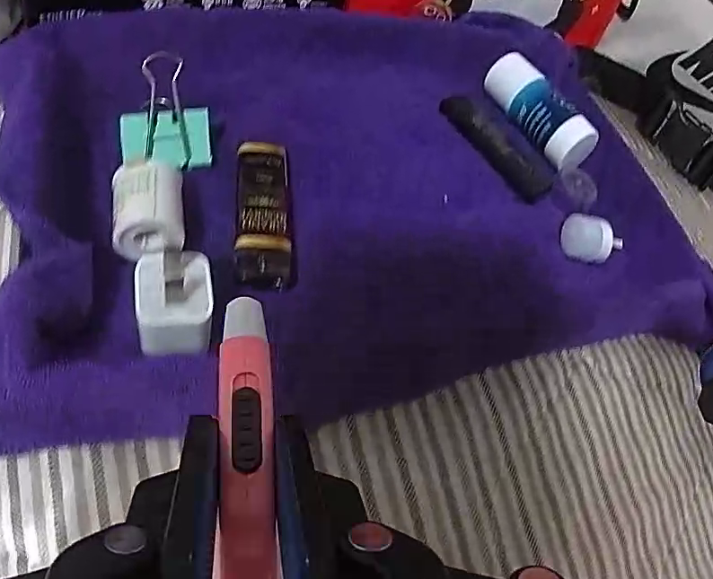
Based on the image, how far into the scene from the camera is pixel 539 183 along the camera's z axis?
0.292m

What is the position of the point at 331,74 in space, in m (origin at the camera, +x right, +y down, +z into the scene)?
(-0.011, -0.124, 0.304)

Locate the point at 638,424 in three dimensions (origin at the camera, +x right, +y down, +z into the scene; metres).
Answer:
(0.145, 0.065, 0.245)

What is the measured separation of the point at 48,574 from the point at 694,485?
289 mm

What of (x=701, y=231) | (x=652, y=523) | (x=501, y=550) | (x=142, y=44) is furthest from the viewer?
(x=701, y=231)

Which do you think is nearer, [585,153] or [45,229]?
[45,229]

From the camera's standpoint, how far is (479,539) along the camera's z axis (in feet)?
0.637

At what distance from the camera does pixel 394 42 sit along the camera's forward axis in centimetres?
31.1

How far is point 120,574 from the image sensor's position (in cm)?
6.6

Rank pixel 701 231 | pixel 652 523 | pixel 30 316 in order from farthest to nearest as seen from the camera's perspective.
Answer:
1. pixel 701 231
2. pixel 652 523
3. pixel 30 316

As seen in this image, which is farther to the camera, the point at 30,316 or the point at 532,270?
the point at 532,270

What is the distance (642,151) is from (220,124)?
32.5 cm

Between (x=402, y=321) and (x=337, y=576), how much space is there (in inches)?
6.29

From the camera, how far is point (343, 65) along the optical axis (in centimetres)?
30.6

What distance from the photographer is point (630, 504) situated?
0.221 m

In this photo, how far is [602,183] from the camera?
1.049 ft

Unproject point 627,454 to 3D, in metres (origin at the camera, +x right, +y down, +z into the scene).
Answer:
(0.134, 0.077, 0.235)

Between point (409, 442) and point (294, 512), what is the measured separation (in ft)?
0.414

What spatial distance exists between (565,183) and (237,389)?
24.1cm

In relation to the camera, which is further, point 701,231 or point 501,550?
point 701,231

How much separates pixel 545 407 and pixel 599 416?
0.033m

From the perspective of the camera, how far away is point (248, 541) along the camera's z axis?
10.0cm

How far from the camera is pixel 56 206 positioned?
182mm
